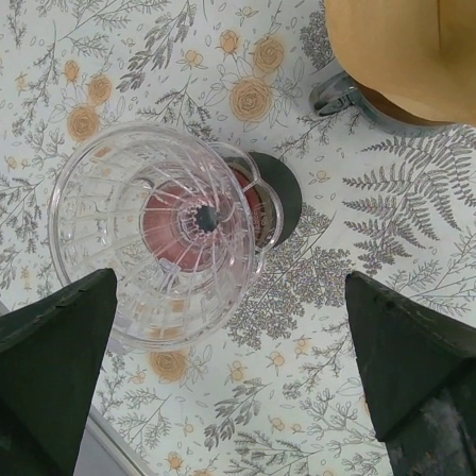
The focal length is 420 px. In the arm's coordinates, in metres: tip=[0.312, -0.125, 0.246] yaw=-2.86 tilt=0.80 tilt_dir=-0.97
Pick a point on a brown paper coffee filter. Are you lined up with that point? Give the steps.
Brown paper coffee filter: at (463, 45)
Going straight down, the gripper lands at: (250, 262)
Error right in the image ≈ 0.094 m
Error up in the image ≈ 0.108 m
Image right, in the arm's axes = (cos(yaw), sin(yaw)) = (cos(-2.86), sin(-2.86)) = (-0.961, -0.278)
Image up, in the arm's axes = (-sin(yaw), cos(yaw)) = (0.278, -0.961)
Move = error right × image right + error up × image up = 0.094 × (-0.961, -0.278) + 0.108 × (0.278, -0.961) = (-0.060, -0.130) m
Goal = tip + move = (0.312, -0.125) + (-0.060, -0.130) = (0.252, -0.255) m
Distance to move = √((-0.060)² + (-0.130)²) = 0.143 m
Lined up (within 0.02 m)? 0.143 ≥ 0.02, so no
